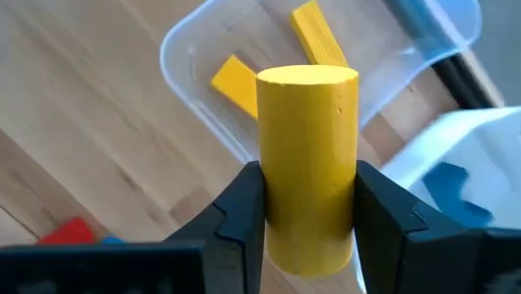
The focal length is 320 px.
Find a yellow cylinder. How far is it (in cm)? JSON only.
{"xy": [305, 92], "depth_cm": 7.9}
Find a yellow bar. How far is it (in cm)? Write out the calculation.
Pixel: (310, 26)
Endpoints: (304, 46), (331, 32)
Size in the image = sqrt((331 - 304)**2 + (46 - 32)**2) = 30 px
Physical size ~ 2.6 cm
Depth = focal length * physical size / size in the image = 320 * 2.6 / 30 = 27.7 cm
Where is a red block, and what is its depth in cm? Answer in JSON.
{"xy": [74, 233], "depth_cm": 25.0}
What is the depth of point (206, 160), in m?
0.278
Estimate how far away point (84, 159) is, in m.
0.260
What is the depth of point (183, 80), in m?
0.269
